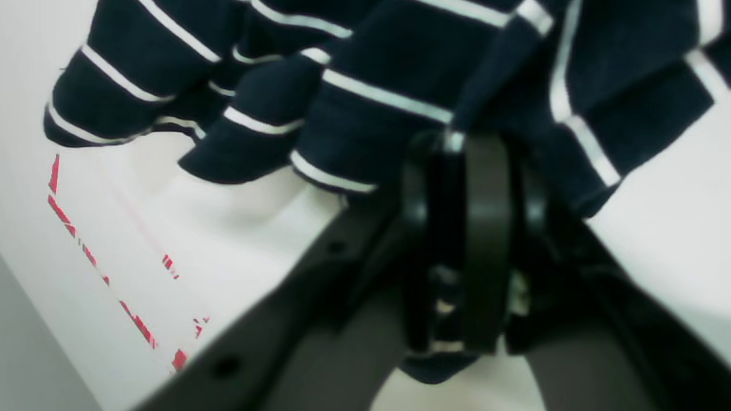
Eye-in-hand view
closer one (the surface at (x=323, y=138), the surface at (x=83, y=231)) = The surface at (x=323, y=138)
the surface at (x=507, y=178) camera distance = 9.0 centimetres
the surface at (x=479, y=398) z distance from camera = 17.8 centimetres
